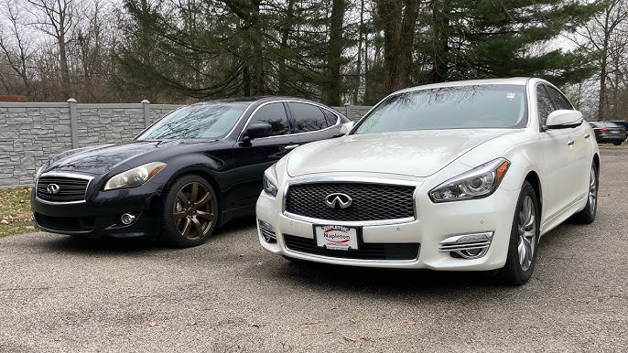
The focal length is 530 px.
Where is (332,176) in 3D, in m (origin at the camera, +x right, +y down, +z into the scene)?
(0.13, 0.00, 3.62)

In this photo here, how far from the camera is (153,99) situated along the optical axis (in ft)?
61.0

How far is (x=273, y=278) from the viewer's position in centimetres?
414

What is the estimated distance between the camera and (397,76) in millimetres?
13961

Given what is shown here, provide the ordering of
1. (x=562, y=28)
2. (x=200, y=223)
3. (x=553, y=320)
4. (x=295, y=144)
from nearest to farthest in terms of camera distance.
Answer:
1. (x=553, y=320)
2. (x=200, y=223)
3. (x=295, y=144)
4. (x=562, y=28)

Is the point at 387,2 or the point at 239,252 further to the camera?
the point at 387,2

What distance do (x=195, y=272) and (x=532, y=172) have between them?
107 inches

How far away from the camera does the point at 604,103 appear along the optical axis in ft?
151

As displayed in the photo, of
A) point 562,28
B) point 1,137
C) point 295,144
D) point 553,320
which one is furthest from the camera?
point 562,28

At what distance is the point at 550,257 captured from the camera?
15.0ft

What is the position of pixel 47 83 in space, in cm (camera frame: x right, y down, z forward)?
(-1596, -556, 3178)

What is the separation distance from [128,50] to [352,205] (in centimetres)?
1683

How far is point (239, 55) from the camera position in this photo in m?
16.3

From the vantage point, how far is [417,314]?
3.30 metres

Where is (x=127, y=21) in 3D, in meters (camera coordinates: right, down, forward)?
(-6.39, -5.33, 18.23)

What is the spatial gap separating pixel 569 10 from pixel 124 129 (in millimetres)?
14303

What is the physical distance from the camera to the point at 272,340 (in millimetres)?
2939

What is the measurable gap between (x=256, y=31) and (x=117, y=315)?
13895mm

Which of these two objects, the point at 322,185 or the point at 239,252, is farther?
the point at 239,252

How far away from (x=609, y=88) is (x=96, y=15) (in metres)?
41.7

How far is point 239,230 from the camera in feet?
19.9

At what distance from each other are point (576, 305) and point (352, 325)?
145cm

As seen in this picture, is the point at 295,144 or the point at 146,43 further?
the point at 146,43
